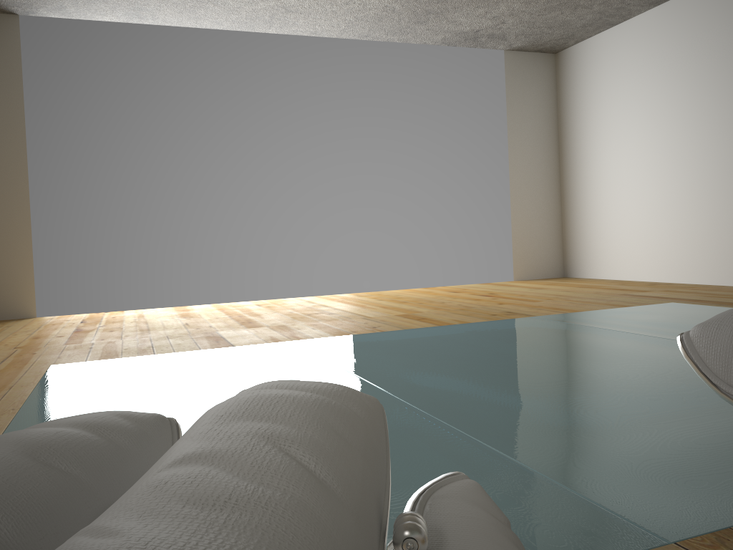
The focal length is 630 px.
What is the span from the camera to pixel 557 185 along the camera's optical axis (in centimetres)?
696

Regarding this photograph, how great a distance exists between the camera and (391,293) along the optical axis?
585cm

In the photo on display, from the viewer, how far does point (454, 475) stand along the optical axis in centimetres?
49

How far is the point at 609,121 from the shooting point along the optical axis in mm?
6230

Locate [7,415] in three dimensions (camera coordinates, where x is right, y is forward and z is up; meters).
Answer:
(-1.11, 1.97, -0.49)

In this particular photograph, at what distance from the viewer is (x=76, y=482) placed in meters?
0.37

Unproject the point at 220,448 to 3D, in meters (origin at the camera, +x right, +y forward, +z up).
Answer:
(-0.07, 0.29, -0.09)

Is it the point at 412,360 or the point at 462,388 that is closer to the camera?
the point at 462,388

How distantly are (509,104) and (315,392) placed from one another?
673 cm

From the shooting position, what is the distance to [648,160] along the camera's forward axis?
19.0 ft

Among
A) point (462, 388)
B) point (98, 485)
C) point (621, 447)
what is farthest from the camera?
point (462, 388)

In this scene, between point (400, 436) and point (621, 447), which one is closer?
point (621, 447)

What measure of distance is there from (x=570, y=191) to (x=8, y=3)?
5467 millimetres

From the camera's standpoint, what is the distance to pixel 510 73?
22.1ft

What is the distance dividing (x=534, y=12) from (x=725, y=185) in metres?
2.18

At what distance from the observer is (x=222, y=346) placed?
3149 millimetres

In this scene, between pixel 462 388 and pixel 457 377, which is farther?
pixel 457 377

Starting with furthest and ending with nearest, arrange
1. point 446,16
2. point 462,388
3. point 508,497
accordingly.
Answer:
point 446,16
point 462,388
point 508,497

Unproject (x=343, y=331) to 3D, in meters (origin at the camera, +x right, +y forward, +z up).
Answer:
(-0.13, 3.51, -0.42)

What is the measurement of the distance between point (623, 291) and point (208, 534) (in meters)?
5.30

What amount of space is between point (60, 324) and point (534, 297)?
3.52 m

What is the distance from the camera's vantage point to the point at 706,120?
5202mm

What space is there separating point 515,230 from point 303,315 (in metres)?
3.19
